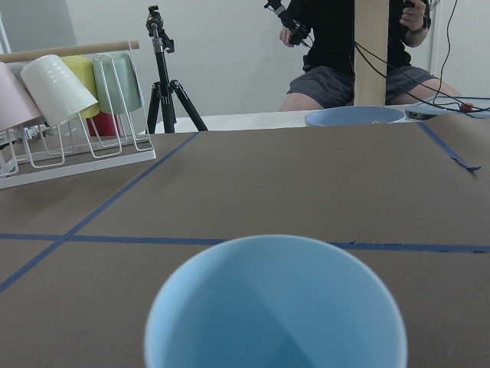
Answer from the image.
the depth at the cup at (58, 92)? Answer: 483 millimeters
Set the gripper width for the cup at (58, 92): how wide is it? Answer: 64 millimeters
